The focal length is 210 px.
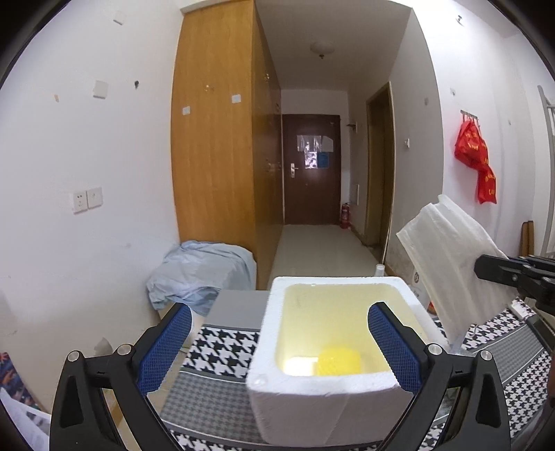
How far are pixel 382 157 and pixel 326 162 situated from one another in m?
1.295

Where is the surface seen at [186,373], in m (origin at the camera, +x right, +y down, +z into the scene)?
(-0.157, 0.223, 0.284)

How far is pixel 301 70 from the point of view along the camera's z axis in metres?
2.374

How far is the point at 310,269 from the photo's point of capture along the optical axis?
2.257 meters

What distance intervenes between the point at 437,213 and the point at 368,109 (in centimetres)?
286.0

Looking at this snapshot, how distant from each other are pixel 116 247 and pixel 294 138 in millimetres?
3389

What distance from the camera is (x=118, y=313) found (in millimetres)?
801

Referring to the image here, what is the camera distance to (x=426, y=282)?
149 millimetres

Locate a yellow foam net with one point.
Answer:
(338, 361)

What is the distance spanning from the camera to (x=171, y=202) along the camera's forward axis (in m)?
1.343

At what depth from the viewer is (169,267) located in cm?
116.6

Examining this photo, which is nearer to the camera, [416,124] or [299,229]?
[416,124]

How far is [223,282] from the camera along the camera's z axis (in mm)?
1075

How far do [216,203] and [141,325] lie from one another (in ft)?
3.003

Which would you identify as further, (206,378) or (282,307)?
(206,378)

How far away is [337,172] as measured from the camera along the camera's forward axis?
3591 millimetres

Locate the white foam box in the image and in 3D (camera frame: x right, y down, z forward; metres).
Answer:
[267,350], at (-0.010, 0.091, 0.161)

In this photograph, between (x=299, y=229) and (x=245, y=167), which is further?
(x=299, y=229)

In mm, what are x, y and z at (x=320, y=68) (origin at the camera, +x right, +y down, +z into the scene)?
(584, -2450, 2251)
